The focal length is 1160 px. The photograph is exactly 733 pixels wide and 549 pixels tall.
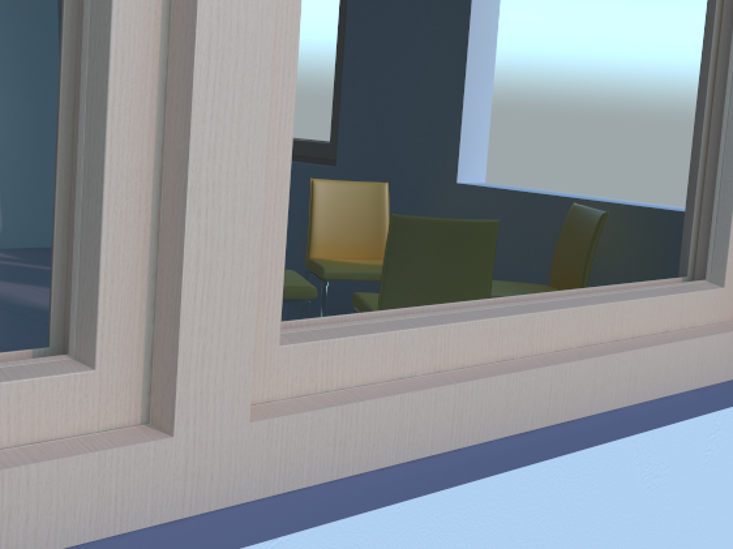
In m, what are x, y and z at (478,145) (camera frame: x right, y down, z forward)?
(0.50, -0.57, 5.14)

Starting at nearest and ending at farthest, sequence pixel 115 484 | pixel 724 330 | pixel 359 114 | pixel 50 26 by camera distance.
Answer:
pixel 115 484 → pixel 724 330 → pixel 359 114 → pixel 50 26

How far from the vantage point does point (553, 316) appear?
118 centimetres

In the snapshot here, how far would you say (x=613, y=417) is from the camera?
47.8 inches

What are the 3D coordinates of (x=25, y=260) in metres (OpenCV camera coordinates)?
(-1.97, -0.08, 6.64)

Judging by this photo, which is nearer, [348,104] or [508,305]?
[508,305]

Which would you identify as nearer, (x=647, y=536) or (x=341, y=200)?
(x=647, y=536)

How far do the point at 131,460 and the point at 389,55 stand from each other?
4.66 m

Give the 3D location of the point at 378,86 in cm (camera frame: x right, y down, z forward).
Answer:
(6, -87, 536)

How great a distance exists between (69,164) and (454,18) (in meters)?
4.39

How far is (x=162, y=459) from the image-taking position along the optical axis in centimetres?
81

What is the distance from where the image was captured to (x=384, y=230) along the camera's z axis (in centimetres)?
493

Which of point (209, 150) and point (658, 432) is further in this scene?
point (658, 432)

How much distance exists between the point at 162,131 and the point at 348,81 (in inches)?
187

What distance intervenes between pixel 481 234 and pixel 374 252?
141cm

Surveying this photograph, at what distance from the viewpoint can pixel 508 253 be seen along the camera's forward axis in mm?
4897

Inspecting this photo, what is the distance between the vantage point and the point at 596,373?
1.21 m

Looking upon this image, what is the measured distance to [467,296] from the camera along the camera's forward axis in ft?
11.9

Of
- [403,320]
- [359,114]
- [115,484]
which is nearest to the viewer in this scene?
[115,484]

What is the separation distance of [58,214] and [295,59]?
0.71ft

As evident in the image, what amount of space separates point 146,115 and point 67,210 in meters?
0.09

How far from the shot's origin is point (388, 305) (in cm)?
360

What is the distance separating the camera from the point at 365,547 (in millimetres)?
883
